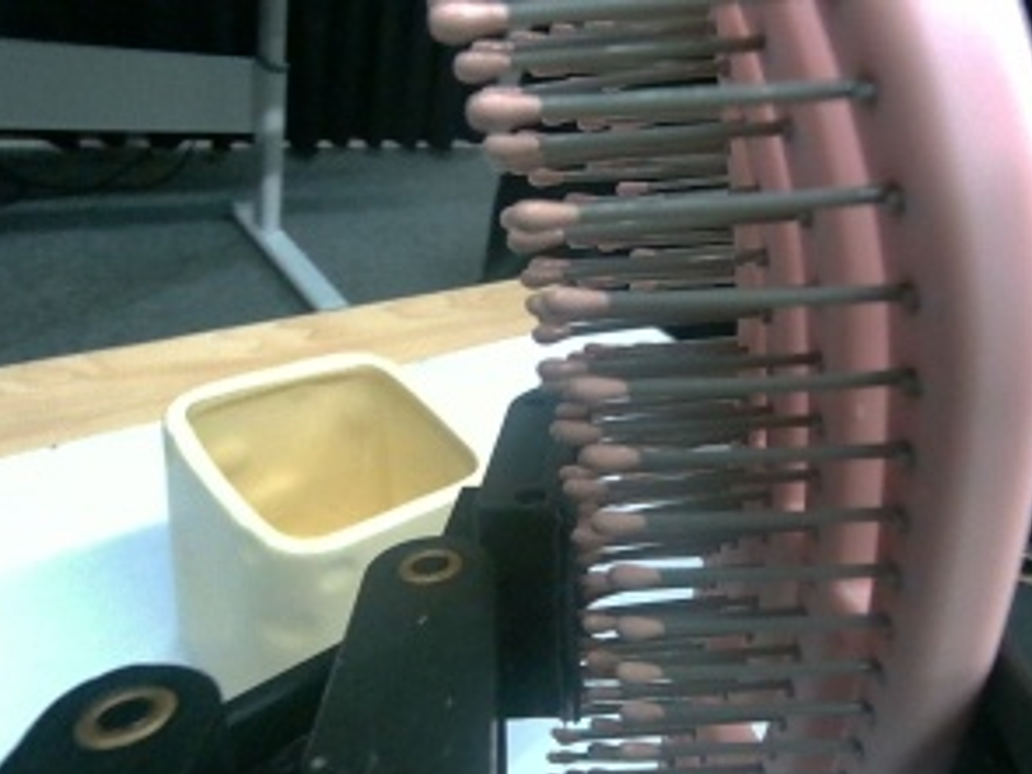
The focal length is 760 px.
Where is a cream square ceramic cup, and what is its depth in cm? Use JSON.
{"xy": [320, 464], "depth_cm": 29.3}
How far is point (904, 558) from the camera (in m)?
0.062
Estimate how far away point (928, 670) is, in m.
0.065
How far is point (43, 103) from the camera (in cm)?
135.3
